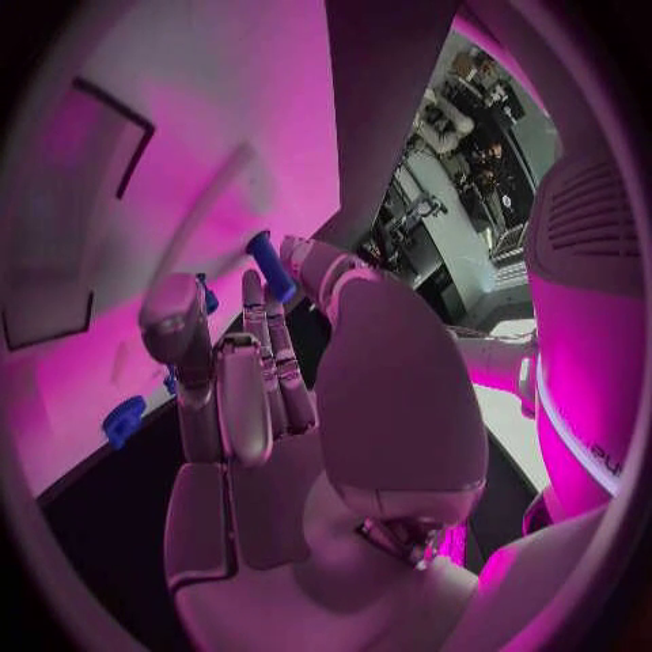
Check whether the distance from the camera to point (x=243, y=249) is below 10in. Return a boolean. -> true
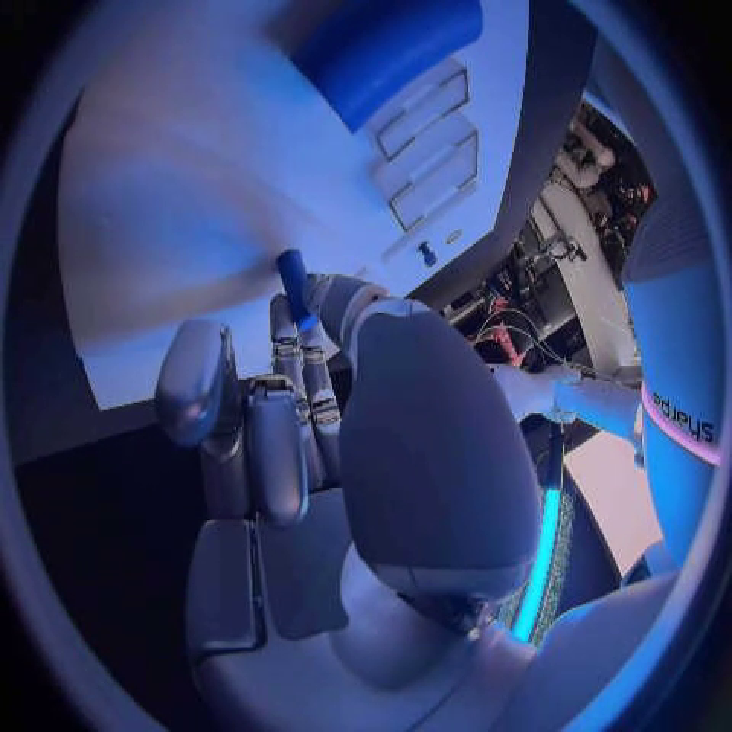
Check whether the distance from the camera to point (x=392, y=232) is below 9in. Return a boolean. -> true
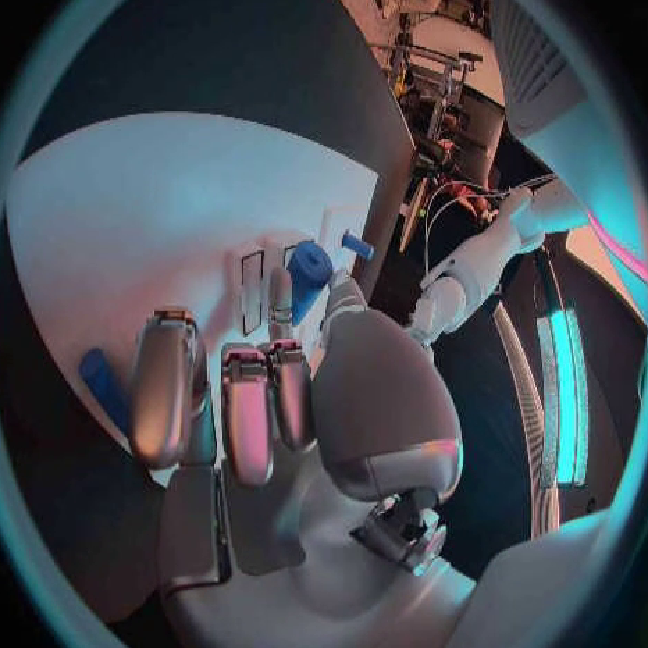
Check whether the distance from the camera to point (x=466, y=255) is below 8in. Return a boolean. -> false
